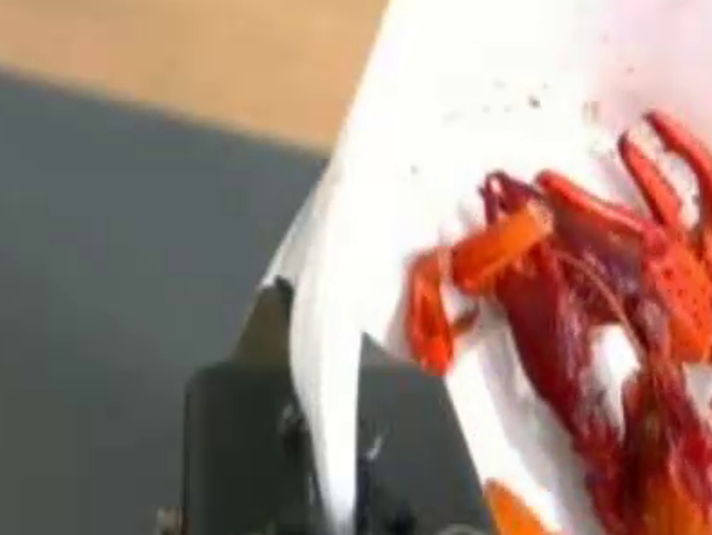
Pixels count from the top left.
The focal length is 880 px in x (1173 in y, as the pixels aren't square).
Query: For my depth test, please say which of the spot at (x=147, y=84) and the spot at (x=42, y=353) is the farther object.
Result: The spot at (x=147, y=84) is deeper.
Query: Based on this photo, what's the distance between the spot at (x=655, y=156) and the spot at (x=136, y=47)?
Result: That's roughly 11.0 in.
Query: Let me check the distance from the spot at (x=105, y=111) to the spot at (x=147, y=84).
Result: My estimate is 1.2 in.
Query: Quick one: depth of the spot at (x=120, y=187)?
Result: Roughly 15.6 in.
Query: In this picture, how far from the camera is the spot at (x=136, y=47)?
Result: 17.4 in from the camera.
